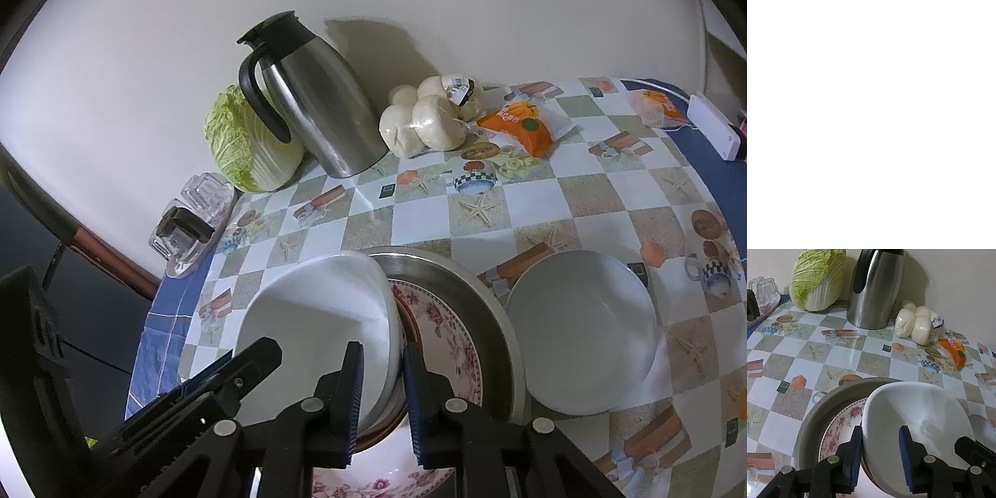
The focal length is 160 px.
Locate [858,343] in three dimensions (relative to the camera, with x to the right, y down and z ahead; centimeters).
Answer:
(-3.0, -7.2, 36.3)

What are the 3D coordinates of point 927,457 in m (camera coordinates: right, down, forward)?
(0.031, 0.046, 0.073)

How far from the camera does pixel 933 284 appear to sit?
0.408 metres

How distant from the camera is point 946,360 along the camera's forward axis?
0.396 meters

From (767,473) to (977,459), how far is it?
0.269 metres

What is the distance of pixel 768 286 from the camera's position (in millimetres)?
378

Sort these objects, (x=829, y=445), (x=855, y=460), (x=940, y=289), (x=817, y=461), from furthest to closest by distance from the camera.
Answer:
(x=940, y=289) > (x=829, y=445) > (x=817, y=461) > (x=855, y=460)

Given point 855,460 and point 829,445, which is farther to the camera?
point 829,445

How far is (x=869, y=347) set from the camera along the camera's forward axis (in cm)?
36.0

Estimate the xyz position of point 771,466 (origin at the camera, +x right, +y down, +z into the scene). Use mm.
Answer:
(-157, 135, 168)

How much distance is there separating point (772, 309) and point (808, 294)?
15.5 centimetres

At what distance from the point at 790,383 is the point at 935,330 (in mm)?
397

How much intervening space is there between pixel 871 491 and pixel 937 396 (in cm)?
14.1

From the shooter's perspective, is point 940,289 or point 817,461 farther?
point 940,289

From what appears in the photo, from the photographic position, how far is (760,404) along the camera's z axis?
226mm

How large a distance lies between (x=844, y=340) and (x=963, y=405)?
316 millimetres

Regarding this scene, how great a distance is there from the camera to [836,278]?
34.7 centimetres

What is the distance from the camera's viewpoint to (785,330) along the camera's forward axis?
1.160 ft

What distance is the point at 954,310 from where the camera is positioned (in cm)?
45.6

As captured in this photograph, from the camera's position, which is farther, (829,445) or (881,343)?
(881,343)

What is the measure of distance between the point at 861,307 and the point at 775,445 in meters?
0.353

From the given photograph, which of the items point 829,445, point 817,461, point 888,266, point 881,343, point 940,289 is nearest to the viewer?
point 817,461

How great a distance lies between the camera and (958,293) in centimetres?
40.6
